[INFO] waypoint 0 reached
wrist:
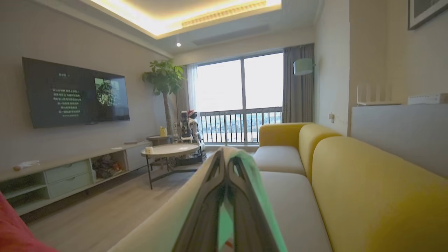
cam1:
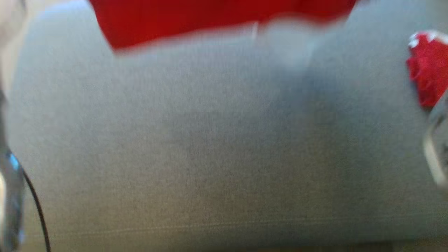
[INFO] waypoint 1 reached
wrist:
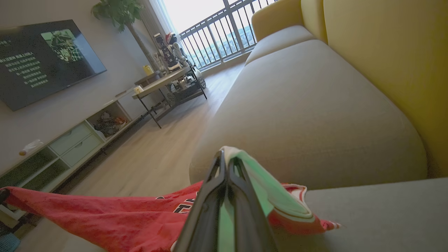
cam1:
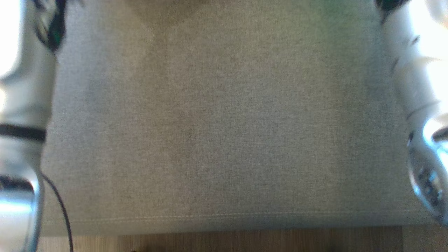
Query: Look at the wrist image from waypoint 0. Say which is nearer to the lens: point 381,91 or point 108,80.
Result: Point 381,91.
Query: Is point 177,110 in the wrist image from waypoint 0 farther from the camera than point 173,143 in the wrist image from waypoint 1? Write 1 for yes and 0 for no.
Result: 1
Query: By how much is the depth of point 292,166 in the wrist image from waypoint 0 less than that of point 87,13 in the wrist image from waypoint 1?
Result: 0.81 m.
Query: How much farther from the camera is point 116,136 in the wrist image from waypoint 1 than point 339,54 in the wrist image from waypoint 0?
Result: 0.59 m.
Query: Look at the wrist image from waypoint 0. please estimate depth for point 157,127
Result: 3.37 m.
